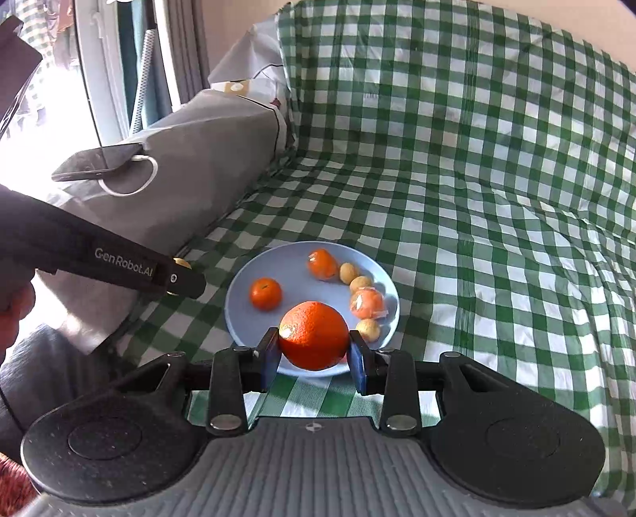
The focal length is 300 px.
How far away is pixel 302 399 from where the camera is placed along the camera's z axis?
0.892ft

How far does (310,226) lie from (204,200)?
17.1cm

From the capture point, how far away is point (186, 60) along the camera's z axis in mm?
752

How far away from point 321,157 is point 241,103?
22.7 centimetres

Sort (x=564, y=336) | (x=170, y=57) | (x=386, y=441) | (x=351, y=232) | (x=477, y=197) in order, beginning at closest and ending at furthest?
(x=386, y=441) → (x=564, y=336) → (x=351, y=232) → (x=477, y=197) → (x=170, y=57)

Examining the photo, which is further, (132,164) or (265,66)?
(265,66)

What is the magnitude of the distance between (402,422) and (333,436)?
16 mm

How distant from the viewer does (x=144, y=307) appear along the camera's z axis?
0.342 meters

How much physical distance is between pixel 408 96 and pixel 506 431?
653 millimetres

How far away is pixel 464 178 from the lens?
56.1 cm

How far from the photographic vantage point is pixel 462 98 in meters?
0.498

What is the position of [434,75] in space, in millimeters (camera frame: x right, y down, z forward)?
(251, -403, 496)

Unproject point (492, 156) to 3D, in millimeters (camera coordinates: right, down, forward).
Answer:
(386, -240, 535)

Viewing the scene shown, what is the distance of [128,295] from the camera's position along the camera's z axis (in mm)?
304

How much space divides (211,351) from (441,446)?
302 millimetres

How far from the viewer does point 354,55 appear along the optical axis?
53.1 cm

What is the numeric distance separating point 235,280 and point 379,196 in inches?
12.50

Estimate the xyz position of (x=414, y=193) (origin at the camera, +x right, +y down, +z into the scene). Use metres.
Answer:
(0.188, -0.139, 0.533)

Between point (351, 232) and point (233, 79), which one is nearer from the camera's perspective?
point (351, 232)

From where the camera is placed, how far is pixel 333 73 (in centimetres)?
56.7

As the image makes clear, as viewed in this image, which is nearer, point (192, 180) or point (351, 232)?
point (192, 180)

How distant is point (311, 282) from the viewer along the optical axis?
0.379 meters

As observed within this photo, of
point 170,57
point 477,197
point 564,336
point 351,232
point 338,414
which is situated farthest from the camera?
point 170,57
